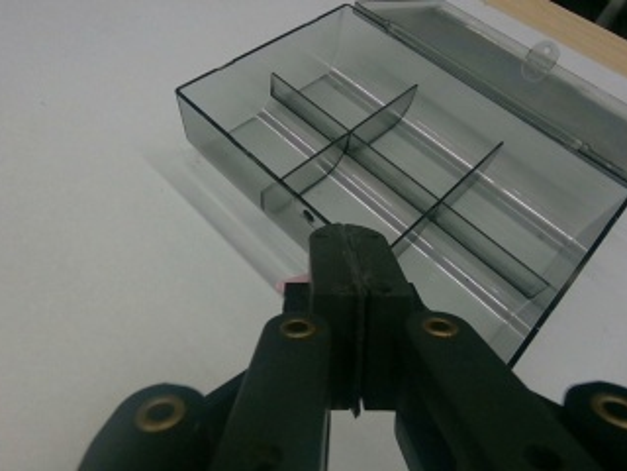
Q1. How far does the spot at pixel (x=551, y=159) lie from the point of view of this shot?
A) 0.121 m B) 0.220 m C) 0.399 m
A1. B

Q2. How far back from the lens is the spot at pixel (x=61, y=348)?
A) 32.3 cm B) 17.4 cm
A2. B

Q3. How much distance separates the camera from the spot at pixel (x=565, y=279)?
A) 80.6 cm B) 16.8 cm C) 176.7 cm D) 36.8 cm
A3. B

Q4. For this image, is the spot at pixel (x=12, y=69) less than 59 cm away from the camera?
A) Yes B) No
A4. A

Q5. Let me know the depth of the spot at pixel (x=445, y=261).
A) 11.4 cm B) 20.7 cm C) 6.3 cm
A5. B

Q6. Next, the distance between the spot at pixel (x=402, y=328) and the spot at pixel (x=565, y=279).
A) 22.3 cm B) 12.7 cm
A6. B

